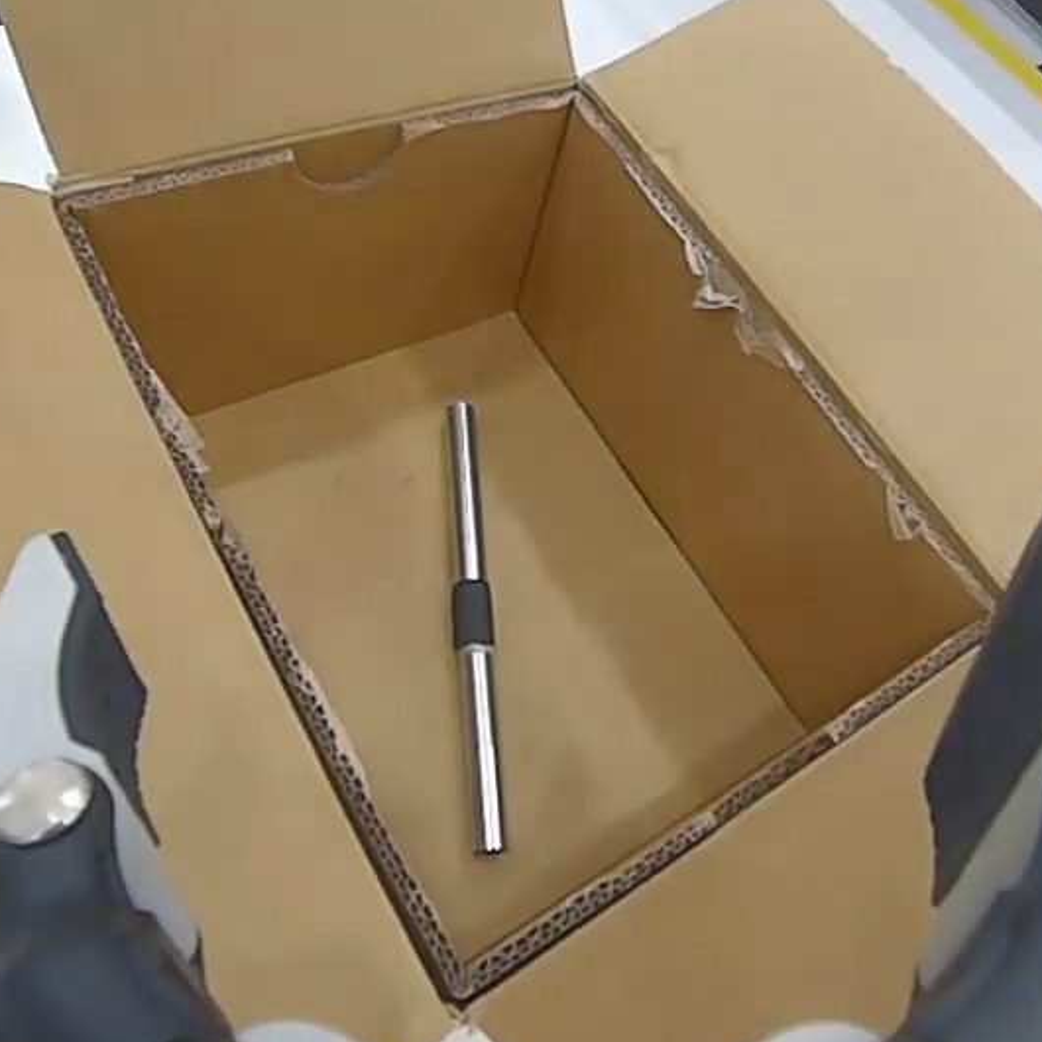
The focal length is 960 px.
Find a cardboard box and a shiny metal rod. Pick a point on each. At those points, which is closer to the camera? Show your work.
Cardboard box: at (781, 366), depth ≈ 38.7 cm
Shiny metal rod: at (476, 632), depth ≈ 42.8 cm
Comparison: 38.7 < 42.8
Closer to the camera: cardboard box
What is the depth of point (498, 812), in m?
0.393
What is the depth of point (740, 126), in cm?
41.9
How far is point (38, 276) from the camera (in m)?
0.303
